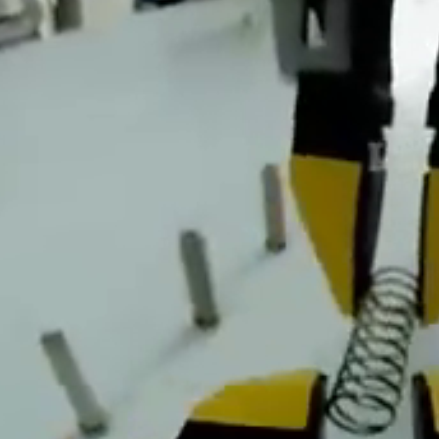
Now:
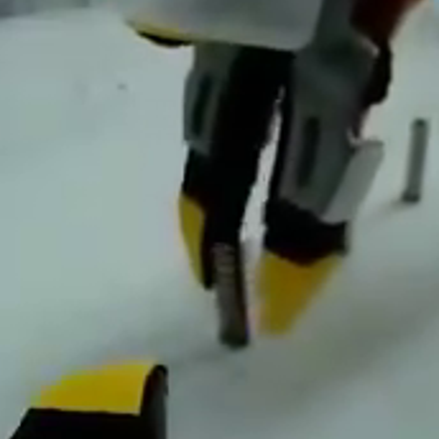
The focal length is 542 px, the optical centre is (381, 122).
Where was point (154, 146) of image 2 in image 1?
[15, 225]
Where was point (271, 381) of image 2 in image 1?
out of view
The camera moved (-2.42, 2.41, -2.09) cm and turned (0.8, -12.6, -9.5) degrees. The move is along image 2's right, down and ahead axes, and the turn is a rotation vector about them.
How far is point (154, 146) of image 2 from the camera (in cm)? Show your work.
Same point in image 1: (15, 225)
Lens distortion: too large to triangulate
Depth by eye: about 42.9 cm
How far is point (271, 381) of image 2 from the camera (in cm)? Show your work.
Same point in image 1: out of view, so can't triangulate
Depth by eye: about 21.3 cm
